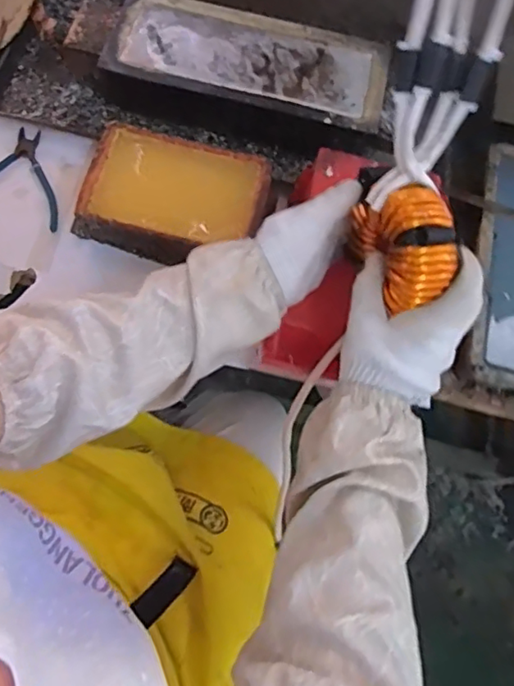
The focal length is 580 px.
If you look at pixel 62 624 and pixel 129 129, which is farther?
pixel 129 129

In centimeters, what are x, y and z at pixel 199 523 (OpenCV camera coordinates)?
(-6.3, 17.8, 63.2)

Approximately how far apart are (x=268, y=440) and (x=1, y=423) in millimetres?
384

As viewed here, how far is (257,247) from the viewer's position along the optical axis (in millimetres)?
463

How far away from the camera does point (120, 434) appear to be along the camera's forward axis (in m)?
0.72

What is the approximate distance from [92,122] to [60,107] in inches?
1.95

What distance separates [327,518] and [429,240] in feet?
0.69

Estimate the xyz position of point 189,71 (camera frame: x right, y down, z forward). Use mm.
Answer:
(-81, -328, 651)

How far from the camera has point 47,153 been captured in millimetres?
684

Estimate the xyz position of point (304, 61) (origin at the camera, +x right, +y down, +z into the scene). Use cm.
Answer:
(5.7, -34.4, 67.0)

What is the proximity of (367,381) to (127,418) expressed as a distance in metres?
0.18

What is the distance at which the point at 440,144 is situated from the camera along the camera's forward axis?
0.46 metres

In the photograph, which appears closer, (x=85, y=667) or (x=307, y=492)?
(x=85, y=667)

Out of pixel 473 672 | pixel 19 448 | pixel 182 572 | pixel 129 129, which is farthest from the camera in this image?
pixel 473 672

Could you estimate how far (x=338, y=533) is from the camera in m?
0.43

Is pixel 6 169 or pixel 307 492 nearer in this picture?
pixel 307 492

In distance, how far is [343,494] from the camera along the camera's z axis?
444 mm

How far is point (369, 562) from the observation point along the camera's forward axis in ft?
1.36

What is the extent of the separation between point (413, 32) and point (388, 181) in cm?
11.4

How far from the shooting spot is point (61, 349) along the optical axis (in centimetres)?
38.2

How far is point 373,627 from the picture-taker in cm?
39.6

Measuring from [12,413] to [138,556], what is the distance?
26.6 cm

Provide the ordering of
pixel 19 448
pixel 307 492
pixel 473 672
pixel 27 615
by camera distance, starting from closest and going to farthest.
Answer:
pixel 27 615 → pixel 19 448 → pixel 307 492 → pixel 473 672
